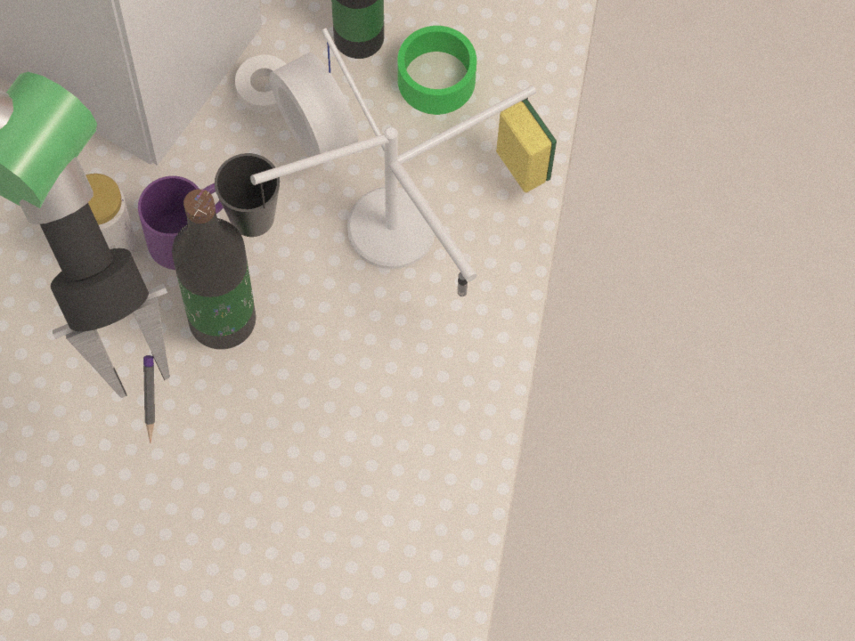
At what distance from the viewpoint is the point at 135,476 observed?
92.38 inches

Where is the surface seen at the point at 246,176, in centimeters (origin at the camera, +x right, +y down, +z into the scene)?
(-19.2, -15.2, 228.4)

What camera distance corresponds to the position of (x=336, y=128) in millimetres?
2361

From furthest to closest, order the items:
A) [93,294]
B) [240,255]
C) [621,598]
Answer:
[621,598] → [240,255] → [93,294]

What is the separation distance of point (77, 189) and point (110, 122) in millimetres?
458

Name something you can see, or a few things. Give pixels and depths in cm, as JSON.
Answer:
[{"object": "bottle", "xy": [213, 275], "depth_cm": 222.5}]

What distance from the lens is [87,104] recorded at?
2440 mm

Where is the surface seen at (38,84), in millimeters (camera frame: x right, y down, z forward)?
(-356, -216, 1975)

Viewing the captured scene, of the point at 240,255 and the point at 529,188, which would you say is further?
the point at 529,188

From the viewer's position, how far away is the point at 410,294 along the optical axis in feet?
7.979

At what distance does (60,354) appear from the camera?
2.399m

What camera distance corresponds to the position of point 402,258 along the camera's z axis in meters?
2.433

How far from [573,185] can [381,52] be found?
34.95 inches

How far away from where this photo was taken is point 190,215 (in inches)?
84.15

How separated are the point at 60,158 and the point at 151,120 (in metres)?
0.430

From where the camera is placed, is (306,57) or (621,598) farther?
(621,598)

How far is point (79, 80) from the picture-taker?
2.390 m

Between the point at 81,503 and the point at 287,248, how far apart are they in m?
0.372
